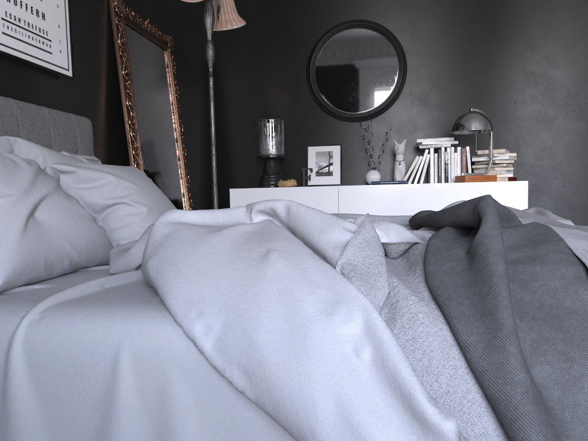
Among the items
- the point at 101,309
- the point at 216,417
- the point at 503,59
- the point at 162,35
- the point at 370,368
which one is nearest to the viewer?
the point at 370,368

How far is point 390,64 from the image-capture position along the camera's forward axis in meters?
4.64

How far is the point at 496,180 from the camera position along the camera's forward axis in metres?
4.07

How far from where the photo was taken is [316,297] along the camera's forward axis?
3.43ft

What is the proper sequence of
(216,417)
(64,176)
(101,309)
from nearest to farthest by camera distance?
(216,417) → (101,309) → (64,176)

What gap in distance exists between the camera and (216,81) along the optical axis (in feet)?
16.2

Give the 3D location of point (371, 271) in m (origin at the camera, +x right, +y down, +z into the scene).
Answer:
(0.17, 0.09, 1.11)

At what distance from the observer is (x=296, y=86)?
4830mm

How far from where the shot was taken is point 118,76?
11.4 ft

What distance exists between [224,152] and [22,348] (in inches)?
157

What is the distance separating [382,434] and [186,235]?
2.30 ft

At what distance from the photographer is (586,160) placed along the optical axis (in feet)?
14.7

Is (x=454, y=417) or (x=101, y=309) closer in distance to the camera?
(x=454, y=417)

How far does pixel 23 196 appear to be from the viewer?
151 centimetres

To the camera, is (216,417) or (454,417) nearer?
(454,417)

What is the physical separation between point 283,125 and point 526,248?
395 cm

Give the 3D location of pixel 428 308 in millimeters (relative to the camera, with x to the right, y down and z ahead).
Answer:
(266, 154, 1011)

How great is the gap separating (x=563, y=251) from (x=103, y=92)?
10.1 ft

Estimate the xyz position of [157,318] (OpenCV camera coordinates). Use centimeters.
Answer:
(-30, 19, 112)

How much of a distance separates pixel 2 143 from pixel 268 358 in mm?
1729

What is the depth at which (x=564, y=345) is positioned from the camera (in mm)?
883

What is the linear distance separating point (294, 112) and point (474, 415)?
4.25 m

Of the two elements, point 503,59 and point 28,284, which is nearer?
point 28,284
